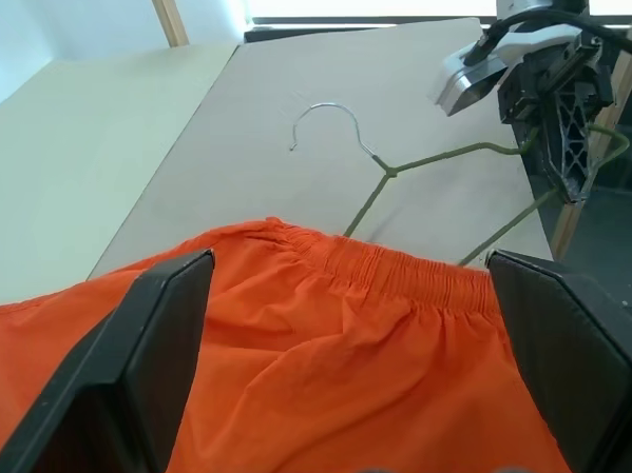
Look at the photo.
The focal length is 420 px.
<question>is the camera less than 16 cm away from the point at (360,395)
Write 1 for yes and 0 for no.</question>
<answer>0</answer>
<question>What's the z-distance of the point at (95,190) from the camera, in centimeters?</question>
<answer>I'd say 51.9 cm.</answer>
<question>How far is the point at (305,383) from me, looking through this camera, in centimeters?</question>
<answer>27.1 cm from the camera.</answer>
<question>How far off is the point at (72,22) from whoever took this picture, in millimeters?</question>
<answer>It's roughly 955 mm from the lens.</answer>
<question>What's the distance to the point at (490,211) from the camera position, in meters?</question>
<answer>Maybe 0.377 m.</answer>
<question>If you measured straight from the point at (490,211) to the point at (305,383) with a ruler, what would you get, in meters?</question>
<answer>I'd say 0.230 m.</answer>
